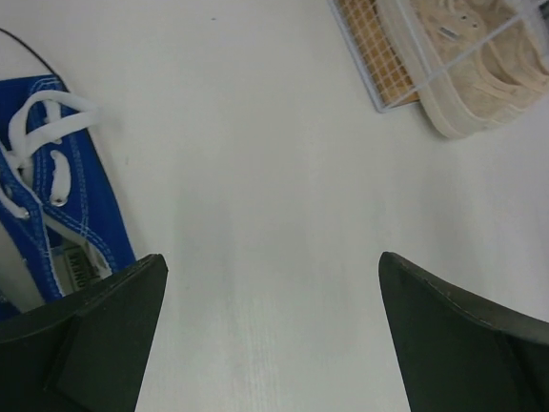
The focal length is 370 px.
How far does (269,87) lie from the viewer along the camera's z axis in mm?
396

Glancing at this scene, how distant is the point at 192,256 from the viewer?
31.6cm

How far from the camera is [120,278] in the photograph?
11.2 cm

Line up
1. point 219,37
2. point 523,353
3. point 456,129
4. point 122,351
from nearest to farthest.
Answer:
point 523,353 < point 122,351 < point 219,37 < point 456,129

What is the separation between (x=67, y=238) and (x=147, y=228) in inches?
2.59

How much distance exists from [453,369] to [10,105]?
0.284 meters

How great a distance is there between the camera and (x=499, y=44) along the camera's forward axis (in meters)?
0.476

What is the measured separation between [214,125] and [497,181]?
421 mm

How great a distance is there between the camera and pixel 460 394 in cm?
8.4

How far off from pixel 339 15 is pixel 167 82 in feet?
0.817

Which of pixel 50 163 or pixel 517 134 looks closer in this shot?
pixel 50 163

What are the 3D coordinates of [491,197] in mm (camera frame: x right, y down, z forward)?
(304, -11, 523)

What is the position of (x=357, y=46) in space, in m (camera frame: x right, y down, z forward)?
(0.102, -0.197, 0.462)

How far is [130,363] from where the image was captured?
0.364 feet

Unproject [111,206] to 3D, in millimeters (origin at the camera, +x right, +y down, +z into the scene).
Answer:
(-115, 0, 262)

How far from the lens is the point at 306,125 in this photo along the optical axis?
0.406 metres

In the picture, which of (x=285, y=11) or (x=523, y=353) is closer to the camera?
(x=523, y=353)

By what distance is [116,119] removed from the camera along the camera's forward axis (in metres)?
0.315

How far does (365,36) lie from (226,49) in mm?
186

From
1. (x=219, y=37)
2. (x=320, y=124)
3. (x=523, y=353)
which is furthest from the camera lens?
(x=320, y=124)

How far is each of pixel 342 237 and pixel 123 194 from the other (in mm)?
219

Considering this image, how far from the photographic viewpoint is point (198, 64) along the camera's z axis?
1.193 ft

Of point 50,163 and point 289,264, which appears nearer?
point 50,163
